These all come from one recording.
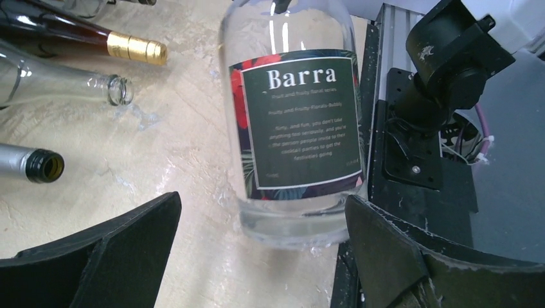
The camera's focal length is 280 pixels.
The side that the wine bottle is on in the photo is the left.
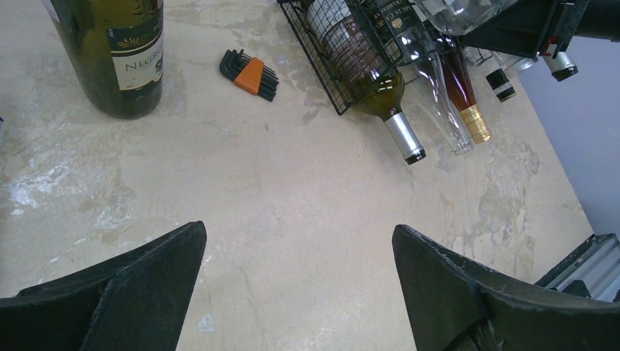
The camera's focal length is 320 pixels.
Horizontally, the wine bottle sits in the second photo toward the right.
